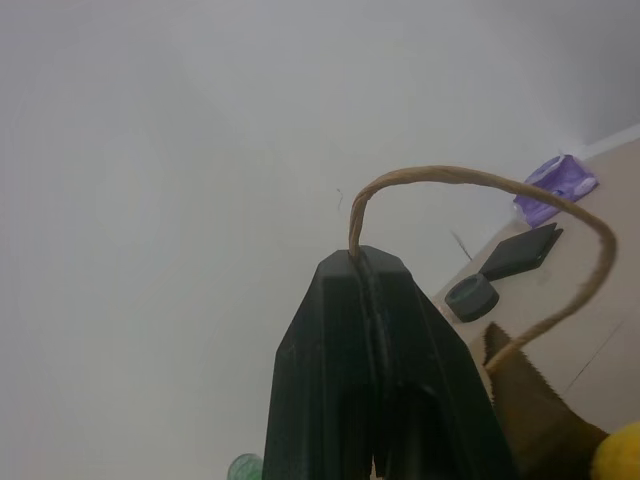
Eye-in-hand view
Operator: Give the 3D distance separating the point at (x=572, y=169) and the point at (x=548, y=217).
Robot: 95 millimetres
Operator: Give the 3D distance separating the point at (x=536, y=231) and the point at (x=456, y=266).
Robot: 164 millimetres
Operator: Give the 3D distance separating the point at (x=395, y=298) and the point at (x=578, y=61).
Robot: 1065 millimetres
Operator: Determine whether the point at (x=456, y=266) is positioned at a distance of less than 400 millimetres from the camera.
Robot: Nope
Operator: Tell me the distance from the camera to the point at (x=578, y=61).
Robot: 876 millimetres
